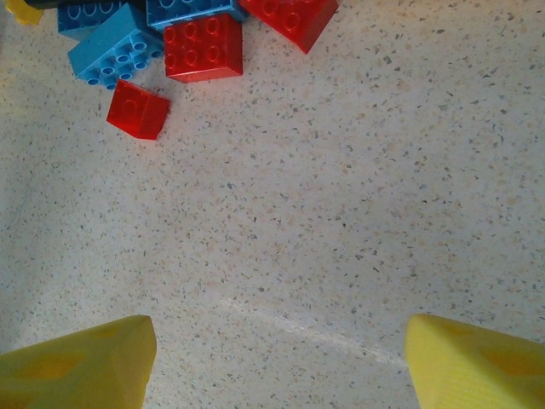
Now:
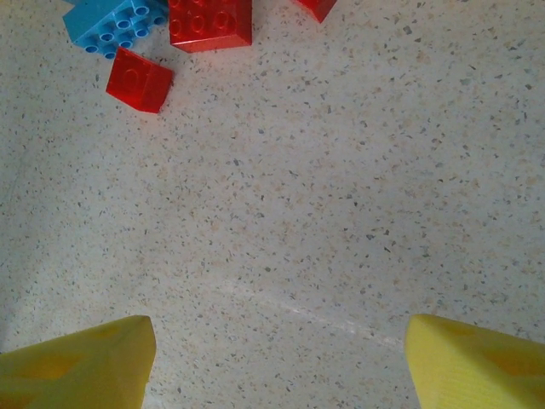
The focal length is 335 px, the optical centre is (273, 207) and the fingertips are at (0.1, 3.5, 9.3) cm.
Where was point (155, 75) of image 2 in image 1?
[152, 104]
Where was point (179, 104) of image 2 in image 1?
[175, 131]
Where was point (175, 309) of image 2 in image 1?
[173, 329]
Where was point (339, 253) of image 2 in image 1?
[329, 273]
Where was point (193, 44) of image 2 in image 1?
[188, 76]
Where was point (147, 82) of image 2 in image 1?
[145, 111]
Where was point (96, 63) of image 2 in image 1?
[99, 93]
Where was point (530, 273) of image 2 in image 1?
[516, 292]
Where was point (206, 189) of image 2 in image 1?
[202, 212]
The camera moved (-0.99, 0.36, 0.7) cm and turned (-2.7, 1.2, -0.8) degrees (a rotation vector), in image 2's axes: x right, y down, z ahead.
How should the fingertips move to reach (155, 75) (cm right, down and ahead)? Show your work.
In image 1: (152, 104)
Lens distortion: small
With the camera's turn undone = (152, 104) rotated by (2.7, -1.2, 0.8) degrees = (144, 84)
Parallax in x = 144 - 155 = -11 px
Pixels from centre = 144 - 273 = -129 px
Depth = (focal length × move right - pixels from centre × move ahead) / parallax = (335 × (-0.99) - (-129) × 0.7) / (-11) = (-331.65 - (-90.3)) / (-11) = -241.35 / (-11) = 21.9 cm
Right of the camera = (x - centre x) × depth / focal length = (155 - 273) × 21.9 / 335 = -7.7 cm
Down from the camera = (y - centre y) × depth / focal length = (75 - 207) × 21.9 / 335 = -8.6 cm
Offset = (right, down, depth) - fingertips = (-7.7, -8.6, 21.9) - (0.1, 3.5, 9.3) = (-7.8, -12.1, 12.6) cm
Would the fingertips close on that exact spot? no
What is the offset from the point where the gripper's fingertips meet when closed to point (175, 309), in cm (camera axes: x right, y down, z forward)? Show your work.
In image 1: (173, 329)
Lens distortion: small
With the camera's turn undone = (173, 329) rotated by (2.7, -1.2, 0.8) degrees = (165, 311)
Parallax in x = 165 - 175 = -10 px
Pixels from centre = 165 - 273 = -108 px
Depth = (focal length × move right - pixels from centre × move ahead) / parallax = (335 × (-0.99) - (-108) × 0.7) / (-10) = (-331.65 - (-75.6)) / (-10) = -256.05 / (-10) = 25.6 cm
Right of the camera = (x - centre x) × depth / focal length = (175 - 273) × 25.6 / 335 = -7.5 cm
Down from the camera = (y - centre y) × depth / focal length = (309 - 207) × 25.6 / 335 = 7.8 cm
Offset = (right, down, depth) - fingertips = (-7.5, 7.8, 25.6) - (0.1, 3.5, 9.3) = (-7.6, 4.3, 16.3) cm
Would the fingertips close on that exact spot? no
